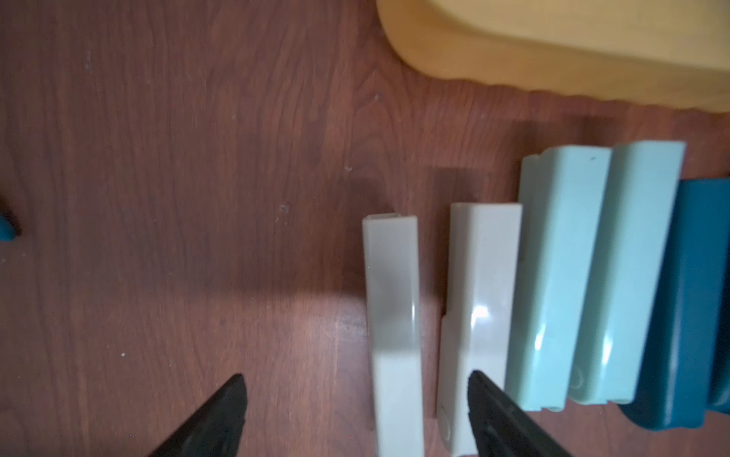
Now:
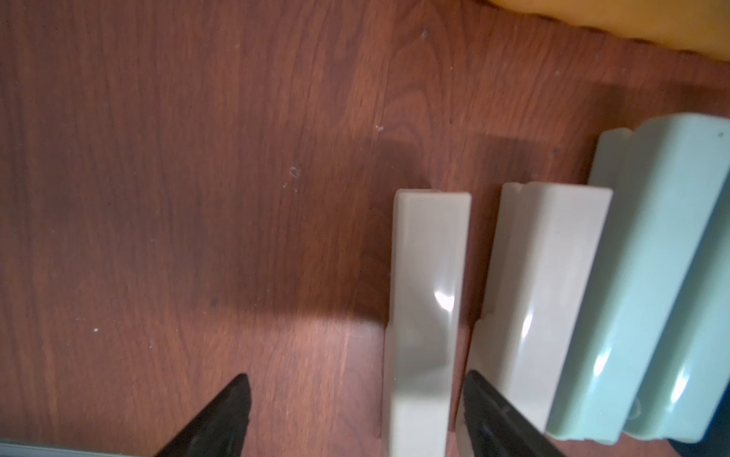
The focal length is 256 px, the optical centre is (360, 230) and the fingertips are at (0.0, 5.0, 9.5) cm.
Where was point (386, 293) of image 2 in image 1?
[365, 302]
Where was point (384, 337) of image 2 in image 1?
[367, 340]
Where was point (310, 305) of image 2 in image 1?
[304, 316]
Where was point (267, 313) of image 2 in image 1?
[268, 326]
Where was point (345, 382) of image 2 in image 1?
[338, 382]
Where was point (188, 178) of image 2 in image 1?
[198, 221]
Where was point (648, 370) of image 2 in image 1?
[577, 343]
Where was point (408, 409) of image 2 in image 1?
[390, 401]
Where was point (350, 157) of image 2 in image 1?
[328, 193]
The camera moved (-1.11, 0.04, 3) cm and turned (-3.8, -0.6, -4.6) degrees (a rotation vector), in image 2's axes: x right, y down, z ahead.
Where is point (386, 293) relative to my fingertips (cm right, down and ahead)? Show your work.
In image 1: (365, 302)
Lens distortion: small
With the camera's turn undone = (365, 302) rotated by (3.8, 0.6, 4.6) degrees = (363, 284)
Parallax in x = 363 - 386 = -23 px
Pixels from centre = 363 - 360 = 3 px
Depth = (focal length * move right - pixels from centre * move ahead) / parallax = (256 * (-1.11) - 3 * 3) / (-23) = (-284.16 - 9) / (-23) = -293.16 / (-23) = 12.7 cm
Right of the camera: about 1.3 cm
Down from the camera: about 2.9 cm
Offset = (right, down, depth) - fingertips = (1.3, 2.9, 12.7) - (0.0, 5.0, 9.5) = (1.3, -2.1, 3.2) cm
Is that point where the fingertips would close? no
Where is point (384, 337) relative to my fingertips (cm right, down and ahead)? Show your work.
In image 1: (367, 340)
Lens distortion: small
With the camera's turn undone = (367, 340) rotated by (3.8, 0.6, 4.6) degrees = (362, 321)
Parallax in x = 362 - 384 = -22 px
Pixels from centre = 362 - 360 = 2 px
Depth = (focal length * move right - pixels from centre * move ahead) / parallax = (256 * (-1.11) - 2 * 3) / (-22) = (-284.16 - 6) / (-22) = -290.16 / (-22) = 13.2 cm
Right of the camera: about 1.2 cm
Down from the camera: about 5.1 cm
Offset = (right, down, depth) - fingertips = (1.2, 5.1, 13.2) - (0.0, 5.0, 9.5) = (1.2, 0.1, 3.7) cm
Is that point where the fingertips would close? no
